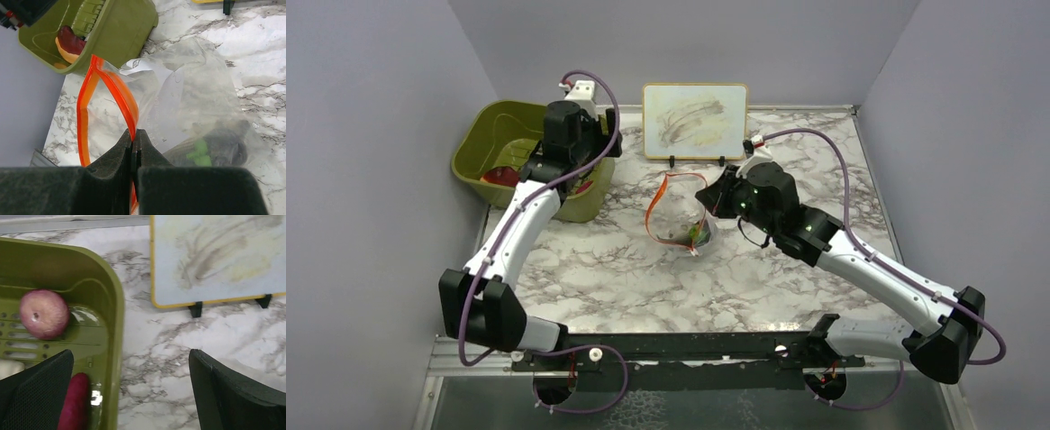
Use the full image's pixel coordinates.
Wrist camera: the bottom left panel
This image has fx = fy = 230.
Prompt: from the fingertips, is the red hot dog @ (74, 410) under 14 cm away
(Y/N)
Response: N

